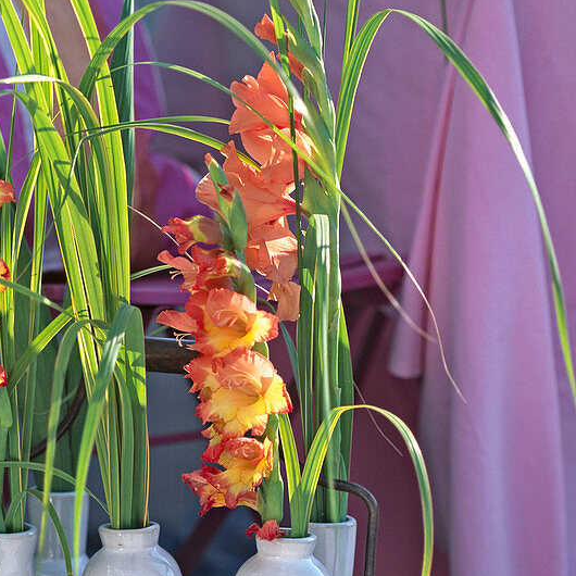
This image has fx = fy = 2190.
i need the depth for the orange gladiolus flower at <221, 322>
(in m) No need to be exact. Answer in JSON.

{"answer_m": 1.4}

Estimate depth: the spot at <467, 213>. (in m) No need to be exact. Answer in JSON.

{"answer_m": 1.9}

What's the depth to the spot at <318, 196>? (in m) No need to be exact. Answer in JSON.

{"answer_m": 1.5}

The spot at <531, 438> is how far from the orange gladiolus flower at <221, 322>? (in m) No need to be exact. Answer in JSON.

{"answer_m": 0.6}

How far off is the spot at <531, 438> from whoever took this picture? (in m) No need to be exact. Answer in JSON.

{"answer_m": 1.9}

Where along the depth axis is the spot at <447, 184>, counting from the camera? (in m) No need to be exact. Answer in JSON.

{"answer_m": 1.9}

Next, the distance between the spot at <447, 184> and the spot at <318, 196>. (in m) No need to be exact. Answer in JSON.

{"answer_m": 0.5}

